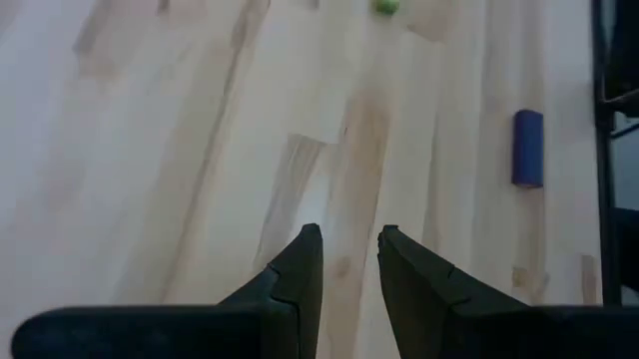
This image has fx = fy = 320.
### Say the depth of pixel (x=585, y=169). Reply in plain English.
Roughly 0.330 m.

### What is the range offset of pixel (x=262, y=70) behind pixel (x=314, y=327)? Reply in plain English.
0.199 m behind.

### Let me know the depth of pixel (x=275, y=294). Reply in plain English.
0.062 m.

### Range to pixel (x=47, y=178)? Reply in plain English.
Around 0.225 m.

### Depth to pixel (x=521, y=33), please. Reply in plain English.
About 0.357 m.

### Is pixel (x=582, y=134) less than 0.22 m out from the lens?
no

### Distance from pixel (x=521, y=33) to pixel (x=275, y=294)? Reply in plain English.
Roughly 0.419 m in a straight line.

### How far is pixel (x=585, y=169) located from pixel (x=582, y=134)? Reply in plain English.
About 0.039 m.

